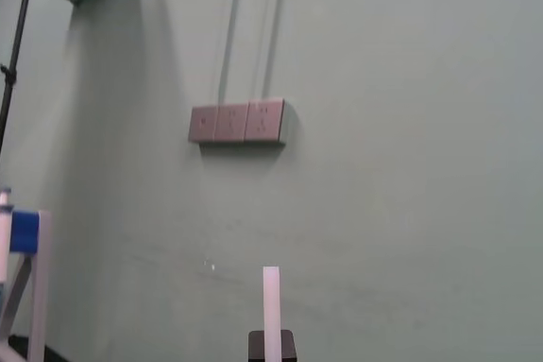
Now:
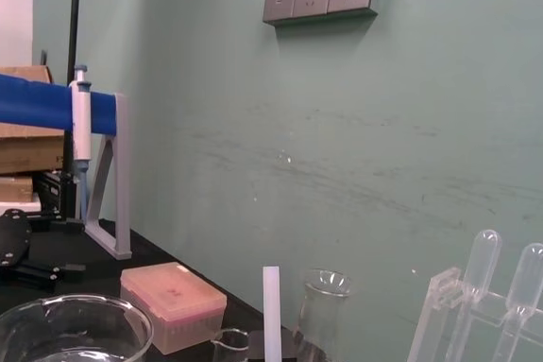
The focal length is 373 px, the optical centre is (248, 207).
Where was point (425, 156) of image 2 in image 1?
[332, 268]
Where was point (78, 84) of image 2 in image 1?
[0, 207]
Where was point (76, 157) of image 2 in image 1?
out of view
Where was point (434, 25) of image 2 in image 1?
[331, 158]
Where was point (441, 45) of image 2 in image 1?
[338, 175]
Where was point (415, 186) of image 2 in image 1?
[326, 295]
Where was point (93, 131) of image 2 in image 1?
[11, 252]
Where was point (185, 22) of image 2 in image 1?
[116, 131]
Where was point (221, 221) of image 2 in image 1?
[146, 327]
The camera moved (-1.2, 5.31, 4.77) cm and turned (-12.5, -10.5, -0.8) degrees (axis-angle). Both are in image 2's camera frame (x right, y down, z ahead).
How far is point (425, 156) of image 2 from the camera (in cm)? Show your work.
Match in image 1: (332, 268)
Lens distortion: small
With the camera's turn undone = (332, 268) rotated by (12.5, 10.5, 0.8) degrees = (406, 189)
Shift in y = 189 - 156 = 33 px
Pixels from centre = 189 - 207 = -18 px
Depth = (focal length * move down - pixels from centre * move ahead) / shift = (373 * 5.31 - (-18) * 4.77) / 33 = (1980.63 - (-85.86)) / 33 = 2066.49 / 33 = 62.6 cm
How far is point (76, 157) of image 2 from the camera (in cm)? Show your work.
Match in image 1: out of view, so can't triangulate
Depth by eye ~ 56.8 cm
